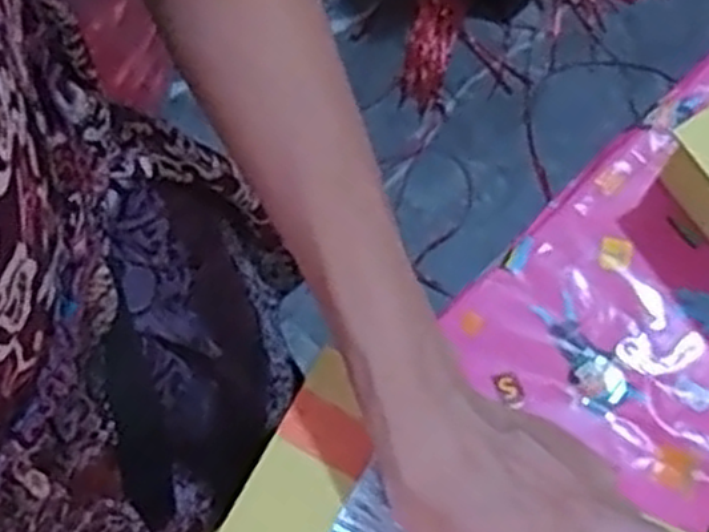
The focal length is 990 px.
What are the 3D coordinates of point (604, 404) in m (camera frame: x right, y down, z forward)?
(0.146, 0.081, 0.580)

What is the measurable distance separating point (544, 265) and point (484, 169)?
855 mm

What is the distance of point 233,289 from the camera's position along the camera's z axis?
56.2cm

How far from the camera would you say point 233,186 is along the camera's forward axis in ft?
1.766

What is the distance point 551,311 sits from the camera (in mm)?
602

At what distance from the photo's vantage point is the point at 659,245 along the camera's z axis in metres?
0.610

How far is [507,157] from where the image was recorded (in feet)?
4.794

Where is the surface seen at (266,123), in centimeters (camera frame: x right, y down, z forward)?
(-3.5, -5.6, 39.3)

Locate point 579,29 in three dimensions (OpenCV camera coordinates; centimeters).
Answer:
(34.3, -36.0, 152.5)

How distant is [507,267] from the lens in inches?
24.22

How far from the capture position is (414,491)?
41.1 cm

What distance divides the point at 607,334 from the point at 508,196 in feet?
2.829

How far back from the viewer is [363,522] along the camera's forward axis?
18.18 inches

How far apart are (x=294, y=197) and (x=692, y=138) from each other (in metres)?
0.254

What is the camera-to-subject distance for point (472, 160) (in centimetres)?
145.7
